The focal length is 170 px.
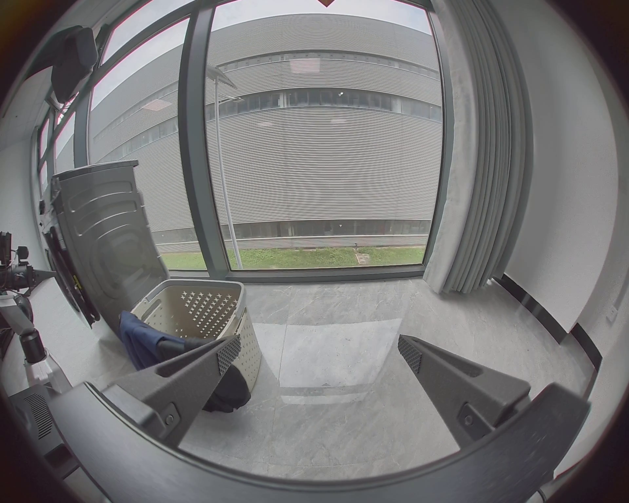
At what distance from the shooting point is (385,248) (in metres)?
1.099

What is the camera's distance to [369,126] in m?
0.773

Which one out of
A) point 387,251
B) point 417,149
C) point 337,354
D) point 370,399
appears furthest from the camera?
point 387,251

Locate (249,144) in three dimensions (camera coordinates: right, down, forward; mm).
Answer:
(-357, -580, 804)

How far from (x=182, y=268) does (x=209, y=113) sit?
3.565ft

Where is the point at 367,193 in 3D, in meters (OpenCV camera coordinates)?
(0.303, -0.338, 0.940)

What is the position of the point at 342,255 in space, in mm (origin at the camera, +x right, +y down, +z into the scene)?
(184, 31, 1117)

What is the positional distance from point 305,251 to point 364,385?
2.625ft

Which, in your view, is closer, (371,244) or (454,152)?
(454,152)

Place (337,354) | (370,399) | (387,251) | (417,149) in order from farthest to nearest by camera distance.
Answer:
(387,251) → (417,149) → (337,354) → (370,399)

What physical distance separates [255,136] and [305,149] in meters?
0.285

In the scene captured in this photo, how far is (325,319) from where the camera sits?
2.656 feet

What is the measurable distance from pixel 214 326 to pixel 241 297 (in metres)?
0.318

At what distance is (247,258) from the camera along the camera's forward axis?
3.644 ft

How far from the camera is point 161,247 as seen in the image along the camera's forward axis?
1036mm

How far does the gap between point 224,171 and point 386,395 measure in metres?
1.298

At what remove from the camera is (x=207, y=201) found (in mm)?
867

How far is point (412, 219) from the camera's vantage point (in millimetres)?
1012

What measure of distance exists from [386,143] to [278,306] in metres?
1.089

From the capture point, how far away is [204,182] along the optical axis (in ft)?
2.709

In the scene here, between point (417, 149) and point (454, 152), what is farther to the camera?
point (417, 149)

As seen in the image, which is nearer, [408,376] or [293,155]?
[408,376]

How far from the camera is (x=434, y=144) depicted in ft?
2.625
